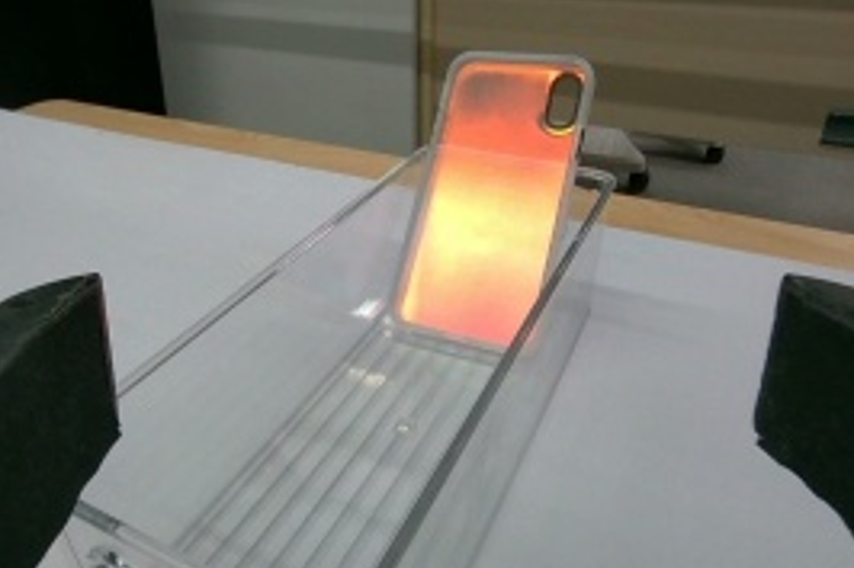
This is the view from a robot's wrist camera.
<question>To pick up the phone, how wide is it across? Give it in inches. Number only.</question>
<answer>2.7</answer>
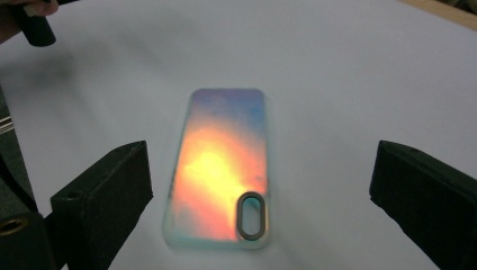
<question>To pick up the phone case, how wide is it across? Give it in inches. Number only.</question>
<answer>3.0</answer>
